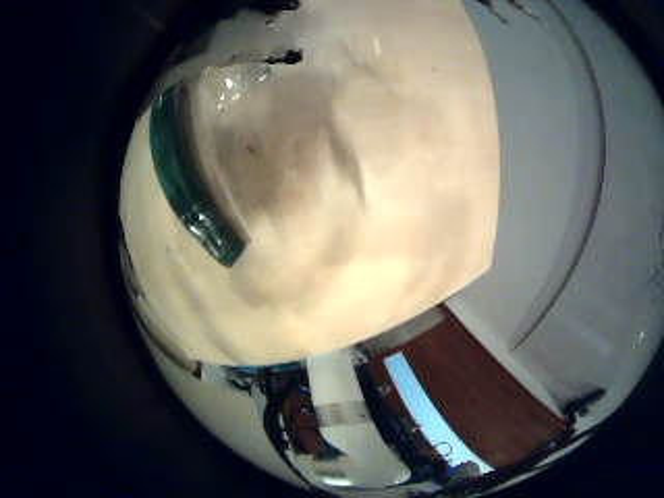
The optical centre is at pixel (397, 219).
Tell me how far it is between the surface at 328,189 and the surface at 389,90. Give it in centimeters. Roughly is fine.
about 10 cm
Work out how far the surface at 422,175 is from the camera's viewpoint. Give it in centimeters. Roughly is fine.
about 15 cm
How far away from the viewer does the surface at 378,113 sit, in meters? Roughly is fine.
about 0.12 m
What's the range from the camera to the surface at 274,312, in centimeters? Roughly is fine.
about 13 cm
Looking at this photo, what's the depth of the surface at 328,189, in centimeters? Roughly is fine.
about 12 cm
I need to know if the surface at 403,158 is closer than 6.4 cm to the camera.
no
